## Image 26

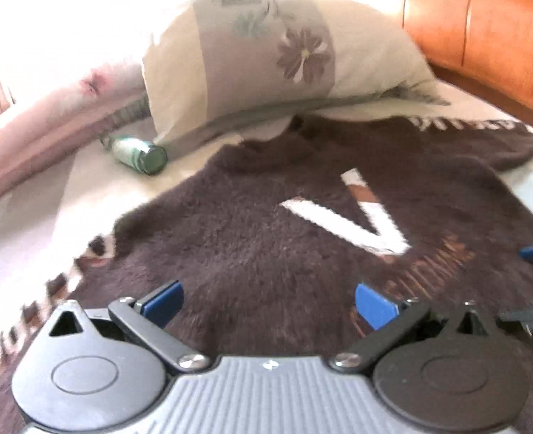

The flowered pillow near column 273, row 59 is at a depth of 39 centimetres.
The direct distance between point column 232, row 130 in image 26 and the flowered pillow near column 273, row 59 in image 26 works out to 14 centimetres.
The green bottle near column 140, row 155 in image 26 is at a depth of 36 centimetres.
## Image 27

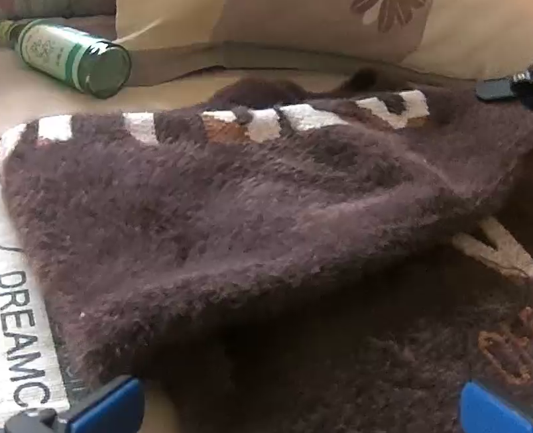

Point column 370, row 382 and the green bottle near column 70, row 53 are 36 centimetres apart.
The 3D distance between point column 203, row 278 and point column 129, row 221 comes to 6 centimetres.
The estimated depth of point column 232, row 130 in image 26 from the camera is 44 centimetres.
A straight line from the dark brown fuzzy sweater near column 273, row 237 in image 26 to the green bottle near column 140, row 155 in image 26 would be 26 centimetres long.
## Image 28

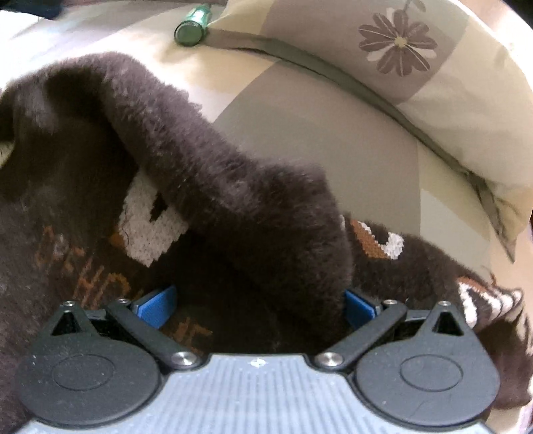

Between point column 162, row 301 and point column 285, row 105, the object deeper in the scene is point column 285, row 105.
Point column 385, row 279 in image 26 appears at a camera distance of 20 centimetres.
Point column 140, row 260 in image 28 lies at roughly 13 centimetres from the camera.
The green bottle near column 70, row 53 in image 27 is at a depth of 39 centimetres.
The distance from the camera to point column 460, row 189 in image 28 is 29 centimetres.
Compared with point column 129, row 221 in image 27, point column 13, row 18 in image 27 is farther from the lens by 34 centimetres.
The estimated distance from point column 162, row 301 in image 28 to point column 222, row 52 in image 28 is 35 centimetres.
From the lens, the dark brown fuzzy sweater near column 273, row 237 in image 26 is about 25 centimetres away.
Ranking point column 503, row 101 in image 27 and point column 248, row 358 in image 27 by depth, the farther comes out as point column 503, row 101 in image 27.
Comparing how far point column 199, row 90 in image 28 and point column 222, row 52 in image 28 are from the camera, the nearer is point column 199, row 90 in image 28.
